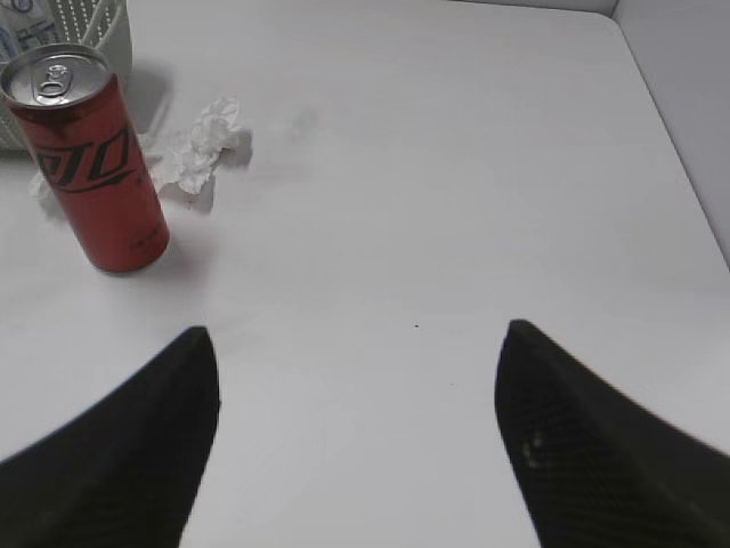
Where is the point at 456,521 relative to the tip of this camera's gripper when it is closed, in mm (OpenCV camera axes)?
(48, 116, 177)

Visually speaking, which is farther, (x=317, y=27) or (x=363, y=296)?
(x=317, y=27)

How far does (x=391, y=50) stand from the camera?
0.585 metres

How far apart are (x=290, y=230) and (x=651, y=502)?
0.369 m

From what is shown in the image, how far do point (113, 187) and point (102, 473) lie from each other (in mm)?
286

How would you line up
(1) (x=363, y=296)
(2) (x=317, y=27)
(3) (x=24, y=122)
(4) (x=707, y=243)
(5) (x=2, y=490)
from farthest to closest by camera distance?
1. (2) (x=317, y=27)
2. (4) (x=707, y=243)
3. (1) (x=363, y=296)
4. (3) (x=24, y=122)
5. (5) (x=2, y=490)

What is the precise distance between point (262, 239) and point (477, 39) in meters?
0.357

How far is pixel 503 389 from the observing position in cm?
11.7

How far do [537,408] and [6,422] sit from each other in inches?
12.74

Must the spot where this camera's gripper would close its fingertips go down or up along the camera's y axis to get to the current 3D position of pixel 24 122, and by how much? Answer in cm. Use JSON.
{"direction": "up", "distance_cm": 9.1}

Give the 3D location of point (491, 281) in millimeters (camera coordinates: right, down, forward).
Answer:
(89, 20, 402)

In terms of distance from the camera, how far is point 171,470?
95mm

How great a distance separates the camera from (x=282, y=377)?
1.127ft

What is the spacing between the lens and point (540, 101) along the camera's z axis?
1.796 feet

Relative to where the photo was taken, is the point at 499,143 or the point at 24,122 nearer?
the point at 24,122

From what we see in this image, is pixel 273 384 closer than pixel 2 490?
No

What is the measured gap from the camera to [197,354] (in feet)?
0.347

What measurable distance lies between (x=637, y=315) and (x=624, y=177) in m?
0.146

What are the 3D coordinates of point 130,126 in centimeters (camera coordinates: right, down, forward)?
(-13.3, -7.1, 31.7)

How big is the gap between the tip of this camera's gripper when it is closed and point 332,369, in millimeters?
234

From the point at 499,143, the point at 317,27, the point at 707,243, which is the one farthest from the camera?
the point at 317,27

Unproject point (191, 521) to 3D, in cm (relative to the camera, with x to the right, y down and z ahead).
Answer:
(-9.1, 13.8, 29.0)

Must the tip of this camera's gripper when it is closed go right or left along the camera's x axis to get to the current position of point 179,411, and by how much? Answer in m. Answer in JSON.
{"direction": "left", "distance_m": 0.031}

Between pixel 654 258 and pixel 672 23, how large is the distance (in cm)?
26.5

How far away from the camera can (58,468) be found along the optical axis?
71 mm

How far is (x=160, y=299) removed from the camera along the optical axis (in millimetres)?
372

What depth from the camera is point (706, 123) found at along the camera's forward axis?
18.84 inches
